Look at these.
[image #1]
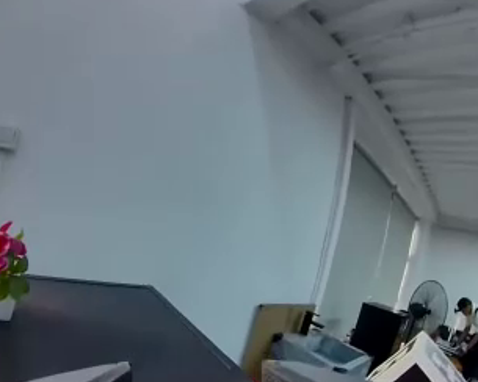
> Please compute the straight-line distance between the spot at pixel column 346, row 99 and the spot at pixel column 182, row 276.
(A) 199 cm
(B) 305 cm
(A)
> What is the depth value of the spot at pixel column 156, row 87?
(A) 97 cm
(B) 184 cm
(A)
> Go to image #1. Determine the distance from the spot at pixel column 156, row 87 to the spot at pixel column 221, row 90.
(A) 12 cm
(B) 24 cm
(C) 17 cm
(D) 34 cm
(D)
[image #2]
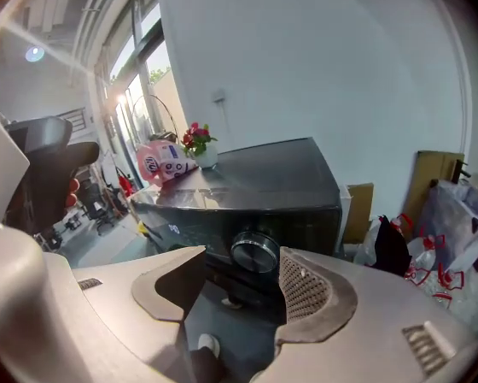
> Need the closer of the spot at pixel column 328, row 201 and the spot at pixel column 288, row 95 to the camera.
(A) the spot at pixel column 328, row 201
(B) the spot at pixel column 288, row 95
(A)
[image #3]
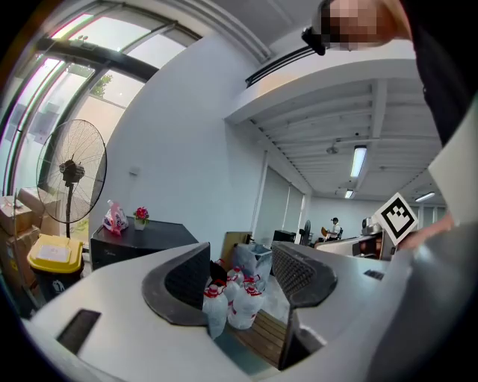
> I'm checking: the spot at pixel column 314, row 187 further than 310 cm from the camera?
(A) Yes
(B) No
(A)
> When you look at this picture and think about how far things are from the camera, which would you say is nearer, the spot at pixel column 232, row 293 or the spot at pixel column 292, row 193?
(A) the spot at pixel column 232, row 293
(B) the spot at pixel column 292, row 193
(A)
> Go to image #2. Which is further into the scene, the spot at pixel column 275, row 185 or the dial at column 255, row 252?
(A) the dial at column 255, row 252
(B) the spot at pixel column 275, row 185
(B)
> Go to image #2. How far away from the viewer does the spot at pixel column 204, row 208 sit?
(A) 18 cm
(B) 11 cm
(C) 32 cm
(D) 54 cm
(A)
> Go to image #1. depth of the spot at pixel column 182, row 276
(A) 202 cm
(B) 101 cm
(B)
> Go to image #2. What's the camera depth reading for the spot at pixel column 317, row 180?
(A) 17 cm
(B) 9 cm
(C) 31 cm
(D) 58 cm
(A)
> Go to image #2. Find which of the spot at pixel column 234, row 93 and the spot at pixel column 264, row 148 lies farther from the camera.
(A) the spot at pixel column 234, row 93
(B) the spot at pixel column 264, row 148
(A)
